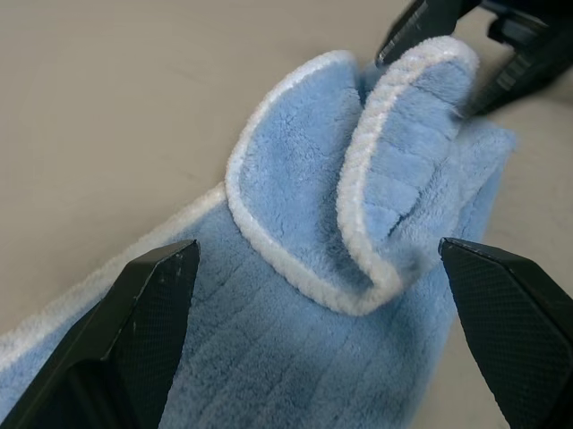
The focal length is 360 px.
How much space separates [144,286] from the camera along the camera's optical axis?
68 mm

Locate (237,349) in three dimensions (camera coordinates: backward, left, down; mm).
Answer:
(-100, 14, 38)

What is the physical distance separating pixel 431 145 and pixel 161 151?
4.13 inches

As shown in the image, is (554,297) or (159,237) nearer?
(554,297)

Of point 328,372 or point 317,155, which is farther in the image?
point 317,155

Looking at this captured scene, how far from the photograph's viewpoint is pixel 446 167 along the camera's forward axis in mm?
136

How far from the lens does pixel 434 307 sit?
118 millimetres

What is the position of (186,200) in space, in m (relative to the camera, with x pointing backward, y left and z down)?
(-0.127, 0.036, -0.005)

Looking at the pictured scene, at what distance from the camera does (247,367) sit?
0.10m

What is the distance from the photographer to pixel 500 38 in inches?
5.76

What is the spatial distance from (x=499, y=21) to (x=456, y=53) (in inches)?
1.78

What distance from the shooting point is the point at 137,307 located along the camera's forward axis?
0.07 metres

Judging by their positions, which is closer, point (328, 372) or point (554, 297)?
point (554, 297)

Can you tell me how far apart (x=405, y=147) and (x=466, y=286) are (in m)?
0.06

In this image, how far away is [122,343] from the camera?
6.0cm

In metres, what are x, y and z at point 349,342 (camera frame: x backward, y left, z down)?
(-0.105, -0.019, 0.038)

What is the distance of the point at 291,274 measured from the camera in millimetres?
111

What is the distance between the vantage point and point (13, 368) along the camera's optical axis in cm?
8.3

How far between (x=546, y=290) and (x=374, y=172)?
0.208 feet

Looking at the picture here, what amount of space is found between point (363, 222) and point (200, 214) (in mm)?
52

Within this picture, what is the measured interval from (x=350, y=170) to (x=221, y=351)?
66mm

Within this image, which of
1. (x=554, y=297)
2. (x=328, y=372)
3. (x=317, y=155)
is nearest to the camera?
(x=554, y=297)

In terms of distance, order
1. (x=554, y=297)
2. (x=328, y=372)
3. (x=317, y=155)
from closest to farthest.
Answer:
(x=554, y=297) < (x=328, y=372) < (x=317, y=155)
